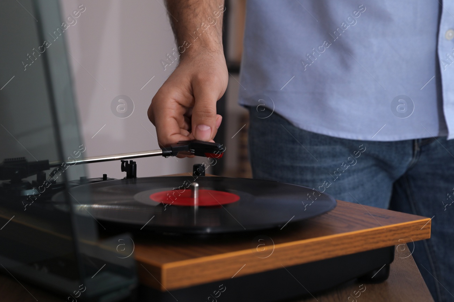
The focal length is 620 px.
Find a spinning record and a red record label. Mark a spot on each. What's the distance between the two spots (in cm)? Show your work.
Spinning record: pixel (198, 205), depth: about 68.0 cm
Red record label: pixel (189, 199), depth: about 70.9 cm
Offset in the image plane: about 1.2 cm
Depth offset = 70.9 - 68.0 = 2.9 cm
Total distance = sqrt(offset in the image plane^2 + depth offset^2) = sqrt(1.2^2 + 2.9^2) = 3.1 cm
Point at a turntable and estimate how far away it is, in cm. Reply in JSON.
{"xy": [195, 231], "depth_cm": 55.6}
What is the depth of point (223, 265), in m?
0.54
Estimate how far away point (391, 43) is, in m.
0.99
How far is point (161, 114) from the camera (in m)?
0.88
